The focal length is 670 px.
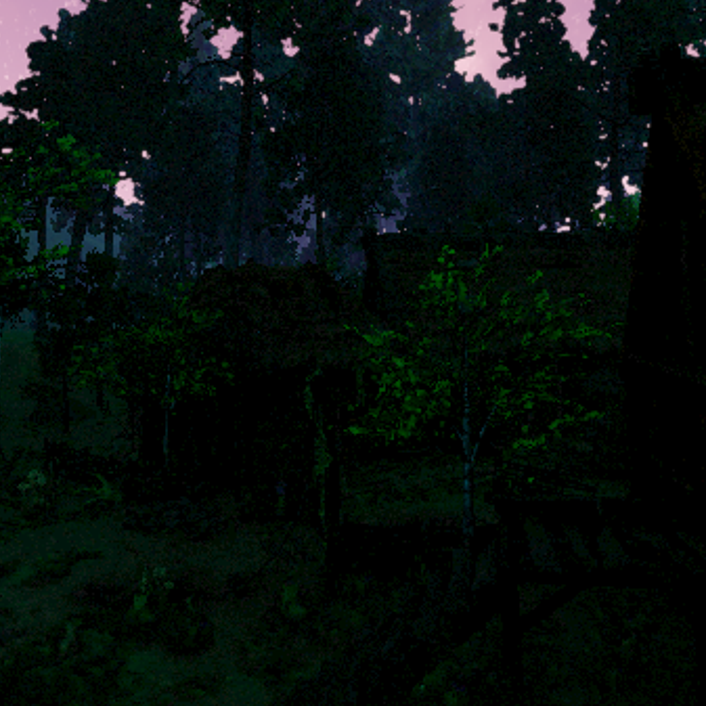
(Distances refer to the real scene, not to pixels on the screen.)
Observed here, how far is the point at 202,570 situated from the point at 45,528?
16.9 feet

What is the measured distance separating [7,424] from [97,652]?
25740 millimetres

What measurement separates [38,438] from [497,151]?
5596cm

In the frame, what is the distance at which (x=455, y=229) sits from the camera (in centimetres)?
6697

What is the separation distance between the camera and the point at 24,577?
13.4 m

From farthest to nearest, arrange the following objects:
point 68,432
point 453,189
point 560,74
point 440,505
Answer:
point 453,189 > point 560,74 > point 68,432 > point 440,505

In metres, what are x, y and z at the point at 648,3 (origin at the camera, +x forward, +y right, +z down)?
(55.71, 26.75, -31.57)

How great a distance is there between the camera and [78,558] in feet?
46.6

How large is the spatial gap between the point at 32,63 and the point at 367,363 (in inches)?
2143

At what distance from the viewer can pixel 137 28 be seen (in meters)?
59.4

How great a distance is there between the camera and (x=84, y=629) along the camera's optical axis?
34.5 feet

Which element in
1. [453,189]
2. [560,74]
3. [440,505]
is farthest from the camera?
[453,189]

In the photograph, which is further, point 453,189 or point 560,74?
point 453,189

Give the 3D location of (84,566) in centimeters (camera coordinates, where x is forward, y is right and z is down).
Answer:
(1385, -514, 396)

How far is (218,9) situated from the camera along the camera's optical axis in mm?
48239

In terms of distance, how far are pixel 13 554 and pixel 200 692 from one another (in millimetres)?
7567

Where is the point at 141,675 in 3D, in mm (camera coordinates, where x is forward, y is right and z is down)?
(9602, -2740, 4072)

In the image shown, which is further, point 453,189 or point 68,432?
point 453,189

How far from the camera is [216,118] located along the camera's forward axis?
2826 inches

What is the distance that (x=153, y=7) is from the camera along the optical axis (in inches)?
2088

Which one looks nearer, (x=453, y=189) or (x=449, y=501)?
(x=449, y=501)

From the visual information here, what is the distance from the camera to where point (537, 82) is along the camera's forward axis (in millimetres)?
59071

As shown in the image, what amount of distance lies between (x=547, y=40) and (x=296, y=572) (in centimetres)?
6316
